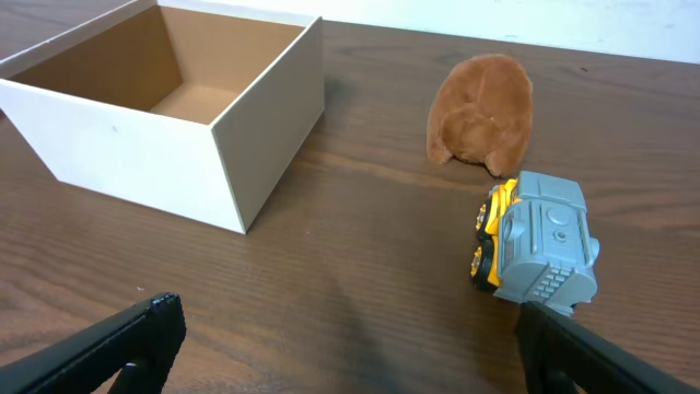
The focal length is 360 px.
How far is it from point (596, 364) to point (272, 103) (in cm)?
25.2

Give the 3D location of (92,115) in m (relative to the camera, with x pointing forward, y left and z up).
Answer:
(0.230, 0.167, 0.053)

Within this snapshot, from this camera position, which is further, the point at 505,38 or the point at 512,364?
the point at 505,38

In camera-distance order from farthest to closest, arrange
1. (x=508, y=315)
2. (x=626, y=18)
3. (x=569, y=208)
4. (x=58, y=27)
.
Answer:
1. (x=58, y=27)
2. (x=626, y=18)
3. (x=508, y=315)
4. (x=569, y=208)

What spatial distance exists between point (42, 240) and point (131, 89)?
0.167 m

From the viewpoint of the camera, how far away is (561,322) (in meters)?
0.079

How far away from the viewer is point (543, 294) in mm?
203

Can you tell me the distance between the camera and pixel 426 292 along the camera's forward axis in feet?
0.815

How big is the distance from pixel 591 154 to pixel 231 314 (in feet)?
1.203

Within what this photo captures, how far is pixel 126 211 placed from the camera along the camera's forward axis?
293 mm

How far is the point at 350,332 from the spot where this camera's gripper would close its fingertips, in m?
0.144

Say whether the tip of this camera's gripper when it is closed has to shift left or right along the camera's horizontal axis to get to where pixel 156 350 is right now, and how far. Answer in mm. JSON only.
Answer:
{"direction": "left", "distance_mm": 46}

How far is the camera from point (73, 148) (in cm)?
26.5

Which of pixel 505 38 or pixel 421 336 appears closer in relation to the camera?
pixel 421 336

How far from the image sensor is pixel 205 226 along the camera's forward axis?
285 mm

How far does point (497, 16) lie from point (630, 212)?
0.354 metres

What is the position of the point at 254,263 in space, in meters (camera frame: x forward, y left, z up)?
(0.262, 0.068, -0.050)

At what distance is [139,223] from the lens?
11.20 inches

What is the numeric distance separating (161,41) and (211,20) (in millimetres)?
63

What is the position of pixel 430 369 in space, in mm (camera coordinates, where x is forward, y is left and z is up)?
(214, -51, -105)

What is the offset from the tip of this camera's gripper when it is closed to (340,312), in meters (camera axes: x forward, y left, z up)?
(0.142, 0.004, -0.043)

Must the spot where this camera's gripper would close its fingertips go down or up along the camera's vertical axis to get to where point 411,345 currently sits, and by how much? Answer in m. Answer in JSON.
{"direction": "down", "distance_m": 0.059}

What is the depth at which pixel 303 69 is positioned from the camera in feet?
1.032

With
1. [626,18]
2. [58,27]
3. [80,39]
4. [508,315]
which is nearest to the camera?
[508,315]

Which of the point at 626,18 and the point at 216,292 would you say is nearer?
the point at 216,292

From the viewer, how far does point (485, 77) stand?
0.298 meters

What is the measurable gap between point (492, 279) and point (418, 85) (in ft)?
0.951
